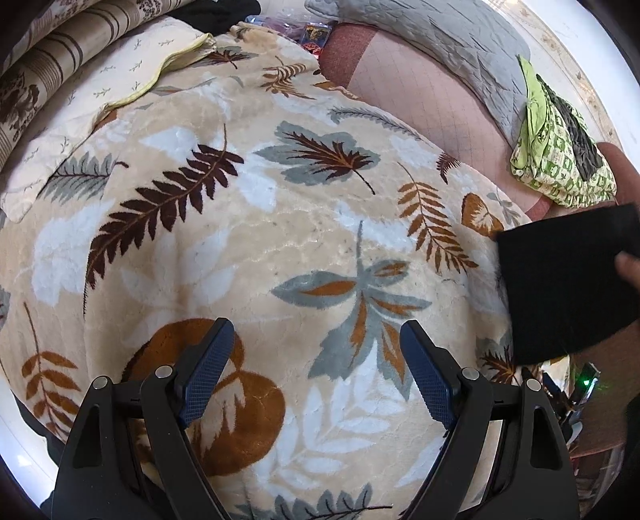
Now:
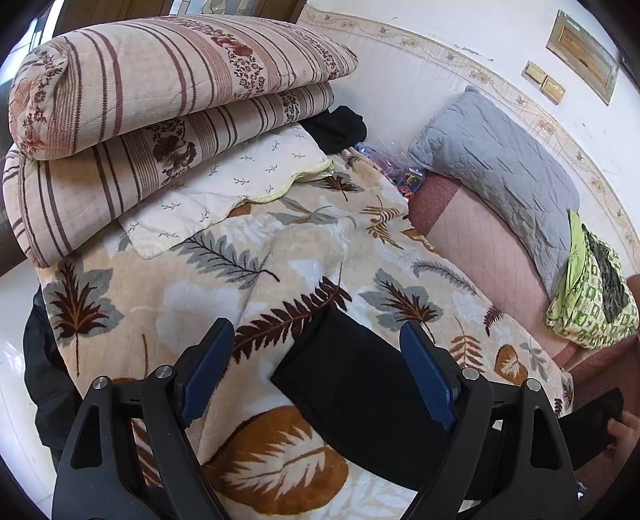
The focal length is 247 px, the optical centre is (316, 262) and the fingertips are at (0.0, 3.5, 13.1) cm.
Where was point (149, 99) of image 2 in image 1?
out of view
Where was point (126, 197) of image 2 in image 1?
out of view
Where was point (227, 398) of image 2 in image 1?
[93, 336]
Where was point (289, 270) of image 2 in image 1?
[141, 149]
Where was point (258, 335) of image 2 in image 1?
[109, 242]
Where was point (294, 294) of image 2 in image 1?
[151, 174]
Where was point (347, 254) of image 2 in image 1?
[230, 112]
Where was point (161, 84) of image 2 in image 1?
out of view
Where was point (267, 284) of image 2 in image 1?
[116, 177]
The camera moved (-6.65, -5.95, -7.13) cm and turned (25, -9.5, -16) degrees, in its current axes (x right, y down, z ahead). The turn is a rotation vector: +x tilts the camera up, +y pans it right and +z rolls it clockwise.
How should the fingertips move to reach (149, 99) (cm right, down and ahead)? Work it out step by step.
In image 1: out of view, so can't triangulate
Estimated depth ~ 13.7 cm
Right of the camera ~ -14.0 cm
Down from the camera ~ -13.7 cm
From the fingertips = (right, down, depth) - fingertips = (-14.0, -13.7, 13.7) - (0.0, 3.5, 13.1) = (-14.0, -17.2, 0.6) cm
Between the fingers? no
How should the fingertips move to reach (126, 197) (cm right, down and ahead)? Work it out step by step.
In image 1: out of view, so can't triangulate
Estimated depth ~ 20.9 cm
Right of the camera ~ -21.3 cm
Down from the camera ~ -7.2 cm
From the fingertips = (right, down, depth) - fingertips = (-21.3, -7.2, 20.9) - (0.0, 3.5, 13.1) = (-21.3, -10.7, 7.8) cm
Between the fingers? no
